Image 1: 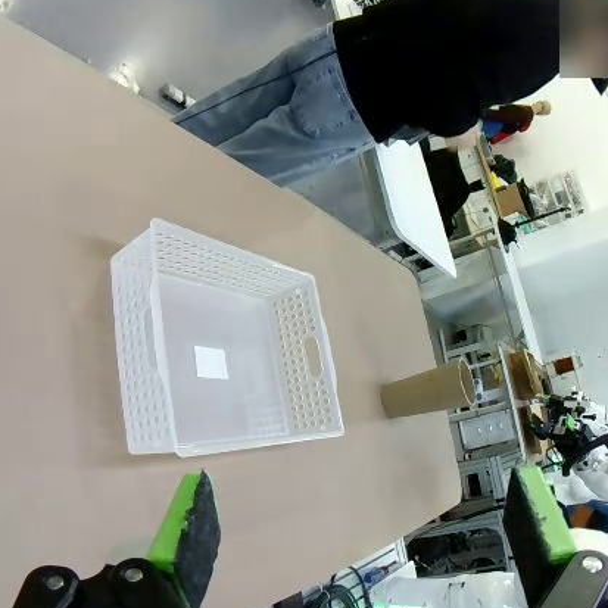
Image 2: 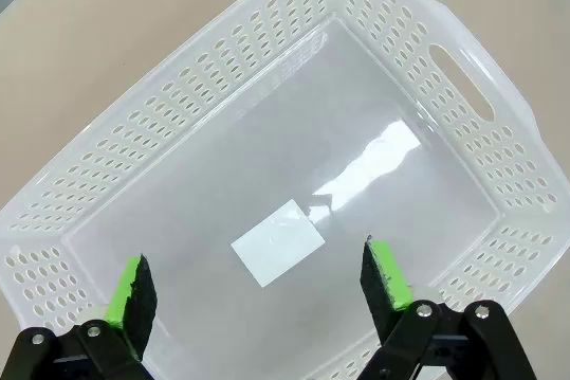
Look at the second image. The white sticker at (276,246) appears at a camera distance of 241 millimetres.
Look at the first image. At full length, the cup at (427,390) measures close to 171 millimetres.
